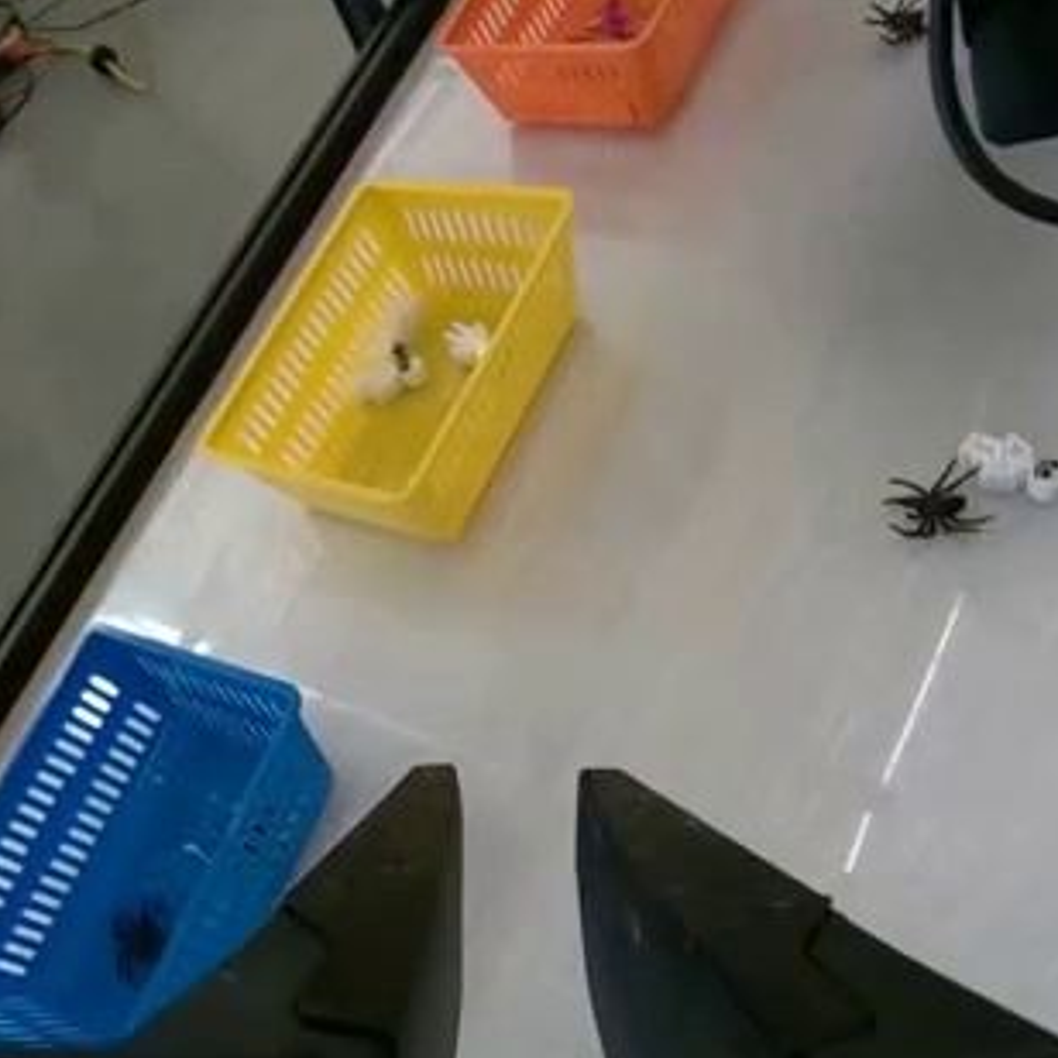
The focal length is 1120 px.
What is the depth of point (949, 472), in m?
0.378
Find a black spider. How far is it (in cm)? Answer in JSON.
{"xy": [932, 506], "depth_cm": 37.6}
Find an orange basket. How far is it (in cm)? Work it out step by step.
Pixel: (582, 60)
Edges: (458, 60), (702, 60)
Span in pixels = 702 - 458 = 244 px
Real span ≈ 11.4 cm
Depth = focal length * real span / span in pixels = 1120 * 11.4 / 244 = 52.3 cm
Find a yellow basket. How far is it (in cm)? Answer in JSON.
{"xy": [444, 252], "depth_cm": 50.8}
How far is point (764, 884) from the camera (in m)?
0.079
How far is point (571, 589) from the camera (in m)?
0.426
